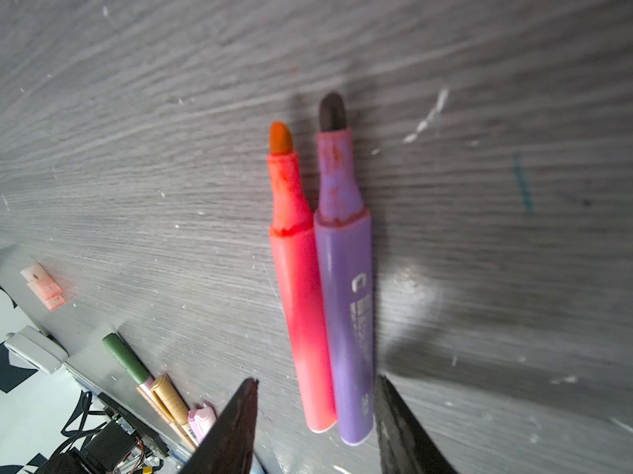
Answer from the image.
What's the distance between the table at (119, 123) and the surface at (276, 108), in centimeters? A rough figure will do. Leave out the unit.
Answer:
7
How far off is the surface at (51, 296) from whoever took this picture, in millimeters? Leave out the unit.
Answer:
281
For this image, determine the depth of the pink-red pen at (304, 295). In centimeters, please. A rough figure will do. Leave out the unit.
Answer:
8
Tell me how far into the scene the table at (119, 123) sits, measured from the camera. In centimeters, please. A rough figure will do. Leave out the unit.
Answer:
10
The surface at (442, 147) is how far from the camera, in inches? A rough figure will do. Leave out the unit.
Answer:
2
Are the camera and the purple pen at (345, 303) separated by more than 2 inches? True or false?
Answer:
True.
